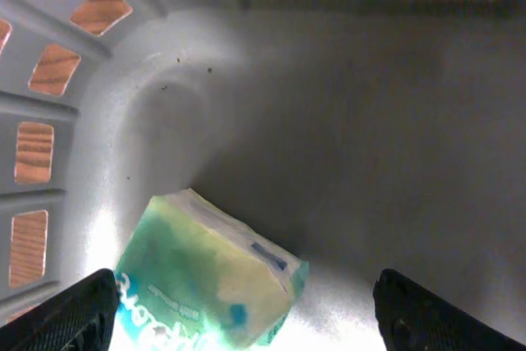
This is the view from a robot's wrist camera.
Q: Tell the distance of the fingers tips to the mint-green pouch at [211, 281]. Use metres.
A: 0.012 m
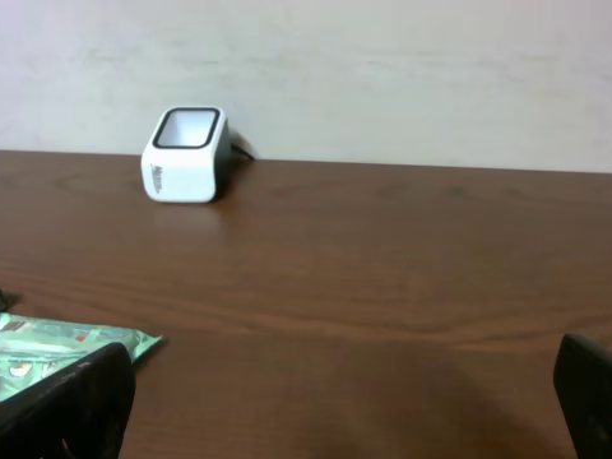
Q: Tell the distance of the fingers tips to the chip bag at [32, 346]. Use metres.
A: 0.274 m
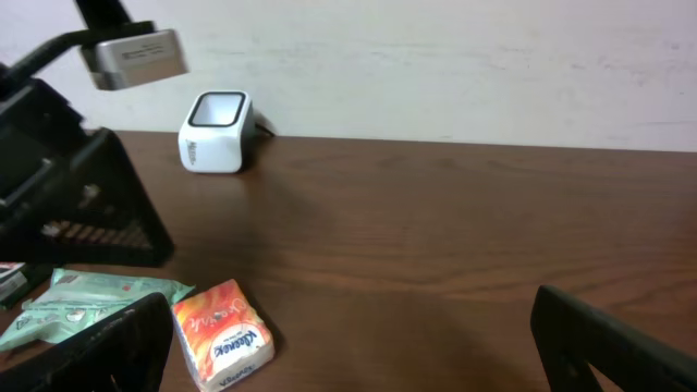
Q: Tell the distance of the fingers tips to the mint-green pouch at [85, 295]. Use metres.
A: 0.275 m
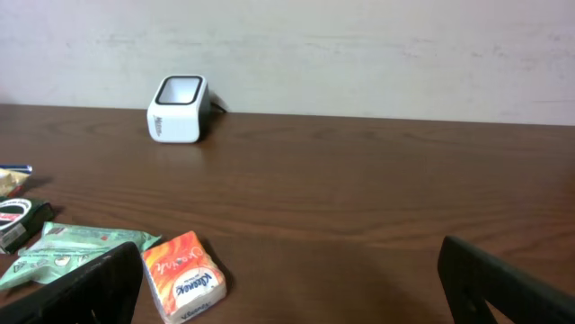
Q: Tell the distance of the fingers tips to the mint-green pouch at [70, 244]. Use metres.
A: 0.277 m
